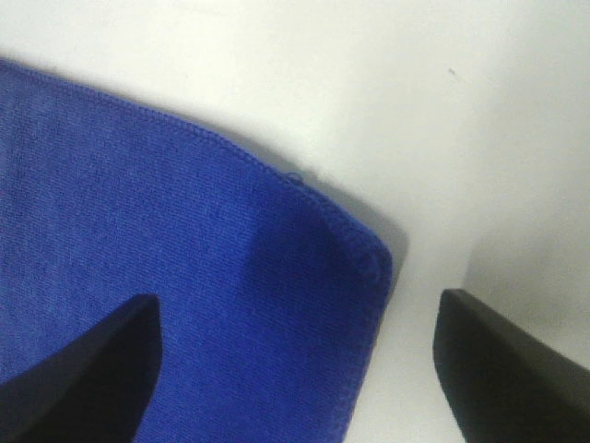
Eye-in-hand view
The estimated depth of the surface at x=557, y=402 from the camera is 2.8 in.
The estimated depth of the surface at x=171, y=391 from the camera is 7.1 in.
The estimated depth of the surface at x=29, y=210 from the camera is 7.7 in.
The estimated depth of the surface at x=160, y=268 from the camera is 7.0 in.
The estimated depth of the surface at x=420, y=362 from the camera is 6.1 in.
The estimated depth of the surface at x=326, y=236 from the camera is 6.0 in.
